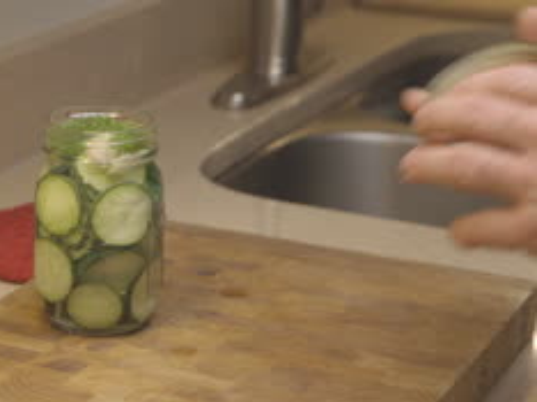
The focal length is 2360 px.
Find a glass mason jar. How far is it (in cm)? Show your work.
Location: (99, 221)
Endpoints: (97, 334), (102, 109)
Size in the image = sqrt((102 - 97)^2 + (334 - 109)^2) = 225 px
Physical size: about 16.3 cm
Depth = focal length * physical size / size in the image = 2360 * 16.3 / 225 = 171.0 cm
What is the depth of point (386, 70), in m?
2.64
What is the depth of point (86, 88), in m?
2.36
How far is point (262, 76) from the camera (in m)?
2.50
